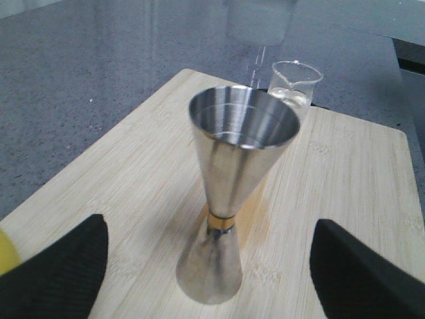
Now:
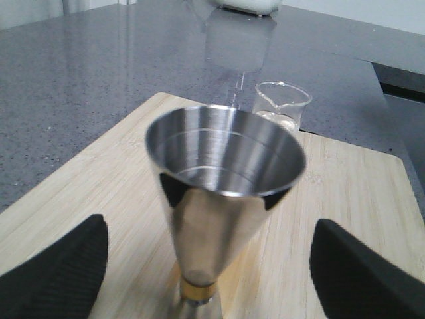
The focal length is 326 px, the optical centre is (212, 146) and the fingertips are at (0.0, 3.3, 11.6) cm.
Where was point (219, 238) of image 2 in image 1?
[237, 179]
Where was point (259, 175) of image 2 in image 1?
[266, 138]
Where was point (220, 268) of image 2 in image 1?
[238, 203]
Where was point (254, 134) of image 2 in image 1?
[264, 108]
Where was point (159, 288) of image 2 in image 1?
[189, 228]
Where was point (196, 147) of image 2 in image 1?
[222, 117]
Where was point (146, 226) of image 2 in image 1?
[177, 182]
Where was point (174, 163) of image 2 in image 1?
[207, 127]
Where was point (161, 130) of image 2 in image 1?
[199, 103]
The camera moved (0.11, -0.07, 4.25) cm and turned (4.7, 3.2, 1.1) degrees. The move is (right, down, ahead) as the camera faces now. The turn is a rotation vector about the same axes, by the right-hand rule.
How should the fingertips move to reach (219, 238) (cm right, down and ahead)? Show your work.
In image 1: (237, 179)
Lens distortion: small
With the camera's turn undone = (237, 179) rotated by (-4.7, -3.2, -1.1) degrees = (220, 206)
Disparity in y = 206 - 238 = -32 px
Pixels from centre = 206 - 146 = 60 px
Depth = (focal length × move down - pixels from centre × move ahead) / disparity = (326 × (-0.07) - 60 × 4.25) / (-32) = (-22.82 - 255) / (-32) = -277.82 / (-32) = 8.7 cm
Right of the camera = (x - centre x) × depth / focal length = (219 - 212) × 8.7 / 326 = 0.2 cm
Down from the camera = (y - centre y) × depth / focal length = (238 - 146) × 8.7 / 326 = 2.5 cm
From the fingertips = (right, down, depth) - fingertips = (0.2, 2.5, 8.7) - (0.0, 3.3, 11.6) = (0.2, -0.8, -2.9) cm
Between the fingers? no
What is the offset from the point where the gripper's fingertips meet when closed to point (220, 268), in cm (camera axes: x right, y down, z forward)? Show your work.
In image 1: (238, 203)
Lens distortion: small
With the camera's turn undone = (238, 203) rotated by (-4.7, -3.2, -1.1) degrees = (221, 230)
Disparity in y = 230 - 268 = -38 px
Pixels from centre = 230 - 146 = 84 px
Depth = (focal length × move down - pixels from centre × move ahead) / disparity = (326 × (-0.07) - 84 × 4.25) / (-38) = (-22.82 - 357) / (-38) = -379.82 / (-38) = 10.0 cm
Right of the camera = (x - centre x) × depth / focal length = (220 - 212) × 10.0 / 326 = 0.2 cm
Down from the camera = (y - centre y) × depth / focal length = (268 - 146) × 10.0 / 326 = 3.7 cm
From the fingertips = (right, down, depth) - fingertips = (0.2, 3.7, 10.0) - (0.0, 3.3, 11.6) = (0.2, 0.4, -1.6) cm
Between the fingers? yes
